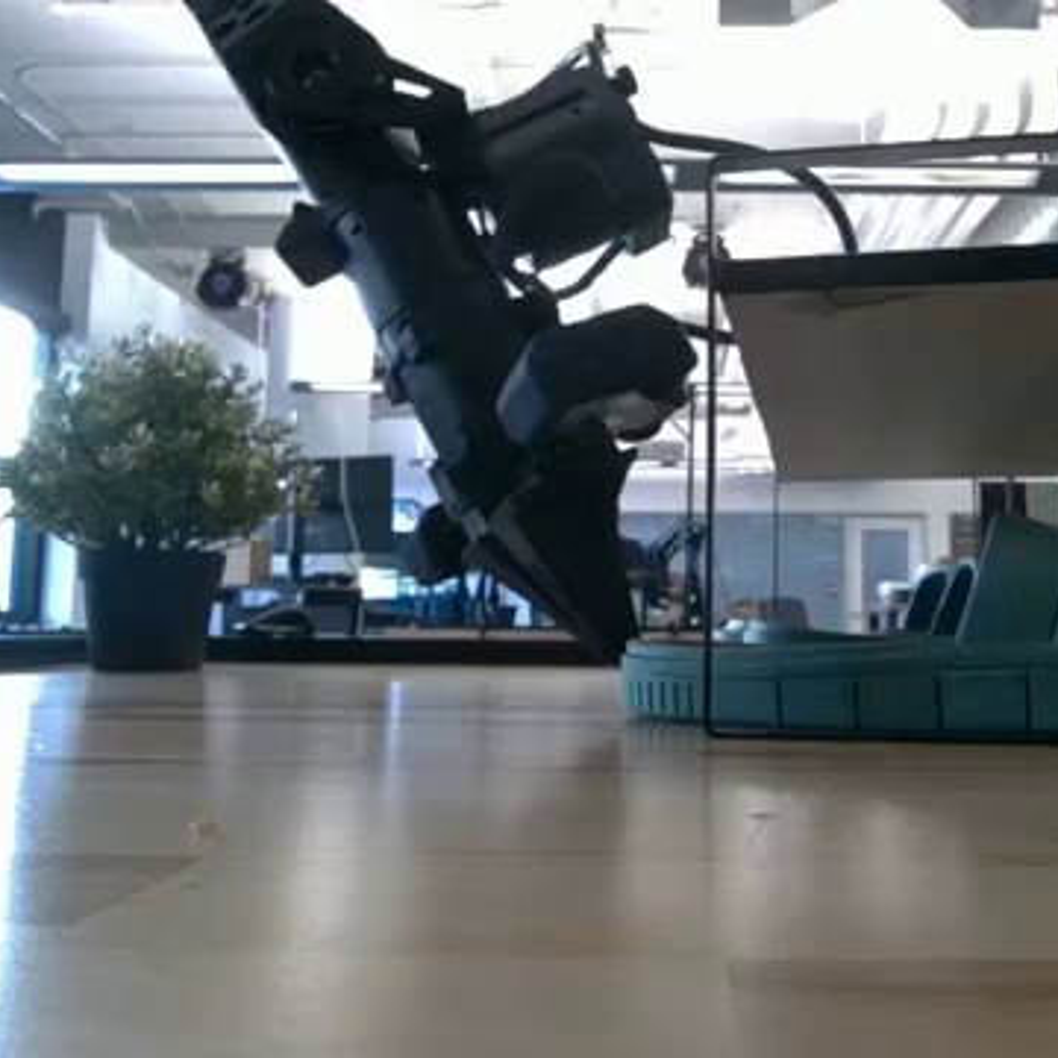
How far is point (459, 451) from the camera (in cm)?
36.9
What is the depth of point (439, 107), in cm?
36.5
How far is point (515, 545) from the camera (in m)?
0.368
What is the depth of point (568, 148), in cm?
37.7
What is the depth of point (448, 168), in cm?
38.8
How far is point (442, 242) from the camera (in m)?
0.372
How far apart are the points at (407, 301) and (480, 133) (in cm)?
7.5
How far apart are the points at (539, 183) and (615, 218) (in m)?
0.035
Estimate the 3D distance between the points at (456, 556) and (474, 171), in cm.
17.3
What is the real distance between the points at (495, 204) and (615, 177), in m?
0.049
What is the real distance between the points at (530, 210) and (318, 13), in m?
0.114
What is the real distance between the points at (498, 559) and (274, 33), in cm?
22.4
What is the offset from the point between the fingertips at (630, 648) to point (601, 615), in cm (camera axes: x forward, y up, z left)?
-1.1, 1.4, 1.1
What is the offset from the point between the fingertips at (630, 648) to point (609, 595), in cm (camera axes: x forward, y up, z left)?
-0.8, 2.2, 0.8
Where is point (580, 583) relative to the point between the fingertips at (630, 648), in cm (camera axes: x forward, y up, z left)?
-1.5, 2.7, 1.9
